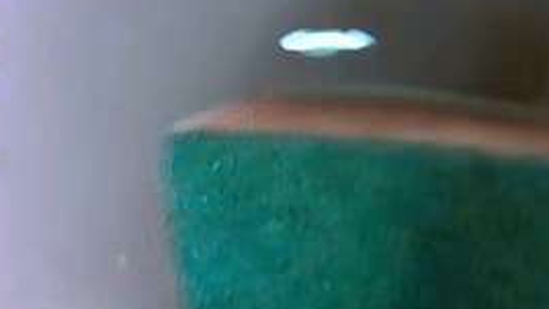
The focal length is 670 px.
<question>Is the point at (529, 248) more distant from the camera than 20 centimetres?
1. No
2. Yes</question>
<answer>1.</answer>
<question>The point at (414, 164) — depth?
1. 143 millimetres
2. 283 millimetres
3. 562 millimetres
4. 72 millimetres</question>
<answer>4.</answer>
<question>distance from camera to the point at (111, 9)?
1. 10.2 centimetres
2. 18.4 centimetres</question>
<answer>1.</answer>
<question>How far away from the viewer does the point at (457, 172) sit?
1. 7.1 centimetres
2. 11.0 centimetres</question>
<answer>1.</answer>
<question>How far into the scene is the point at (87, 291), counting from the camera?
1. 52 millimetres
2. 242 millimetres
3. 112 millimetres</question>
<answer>3.</answer>
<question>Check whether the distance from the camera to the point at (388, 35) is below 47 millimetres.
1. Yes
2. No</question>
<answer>2.</answer>
